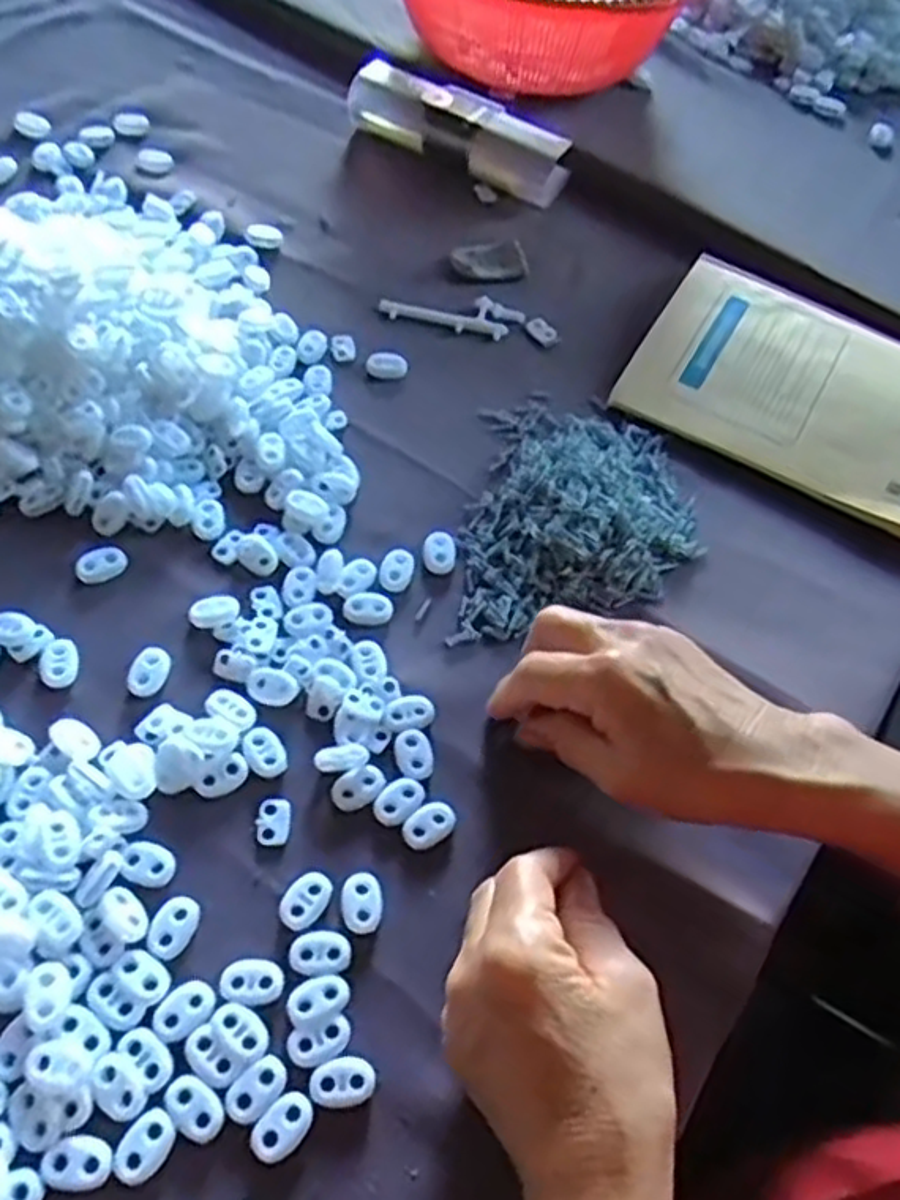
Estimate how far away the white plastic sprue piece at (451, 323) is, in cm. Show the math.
Edges: (377, 309), (509, 329)
True span ≈ 7.9 cm
Span in pixels = √((509 − 377)² + (329 − 309)²) = 134 px
Focal length ≈ 900 px
Depth = focal length × true span ÷ span in pixels = 900 × 7.9 ÷ 134 = 53.1 cm
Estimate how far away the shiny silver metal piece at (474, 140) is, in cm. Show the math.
Edges: (350, 81), (568, 178)
True span ≈ 15.9 cm
Span in pixels = √((568 − 350)² + (178 − 81)²) = 239 px
Depth = focal length × true span ÷ span in pixels = 900 × 15.9 ÷ 239 = 59.9 cm
